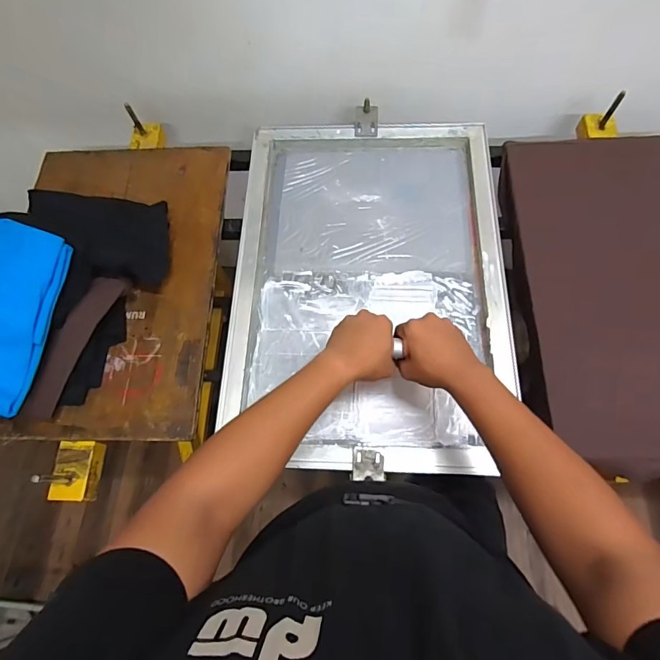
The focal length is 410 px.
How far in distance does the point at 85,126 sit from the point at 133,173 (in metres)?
0.65

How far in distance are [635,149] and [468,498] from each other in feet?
2.51

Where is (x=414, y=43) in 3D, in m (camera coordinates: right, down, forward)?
(0.210, -0.714, 1.023)

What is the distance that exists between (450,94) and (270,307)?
77.5cm

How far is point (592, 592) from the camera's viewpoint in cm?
33.5

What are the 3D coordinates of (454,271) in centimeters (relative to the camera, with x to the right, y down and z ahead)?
(22.4, -10.5, 74.0)

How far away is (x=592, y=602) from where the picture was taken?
333 millimetres

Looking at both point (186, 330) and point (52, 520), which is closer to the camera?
point (186, 330)

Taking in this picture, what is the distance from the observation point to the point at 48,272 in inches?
23.38

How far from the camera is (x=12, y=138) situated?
4.106ft

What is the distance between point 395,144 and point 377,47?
421 mm

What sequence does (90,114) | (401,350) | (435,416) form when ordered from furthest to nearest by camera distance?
(90,114) → (435,416) → (401,350)

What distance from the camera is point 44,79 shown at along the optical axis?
3.948 ft

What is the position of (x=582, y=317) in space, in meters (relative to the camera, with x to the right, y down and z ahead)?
(0.418, -0.021, 0.682)

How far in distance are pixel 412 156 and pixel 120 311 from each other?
63.5cm

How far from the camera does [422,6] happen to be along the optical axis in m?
0.97

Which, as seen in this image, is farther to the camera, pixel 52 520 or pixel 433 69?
pixel 52 520

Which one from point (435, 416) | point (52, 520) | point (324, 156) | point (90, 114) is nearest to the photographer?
point (435, 416)

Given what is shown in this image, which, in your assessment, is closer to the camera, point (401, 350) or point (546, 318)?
point (401, 350)

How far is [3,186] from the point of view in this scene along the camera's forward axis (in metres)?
1.30

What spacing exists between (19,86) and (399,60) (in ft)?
3.57

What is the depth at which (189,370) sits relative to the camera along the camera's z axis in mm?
702

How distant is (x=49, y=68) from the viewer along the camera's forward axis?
3.897 ft
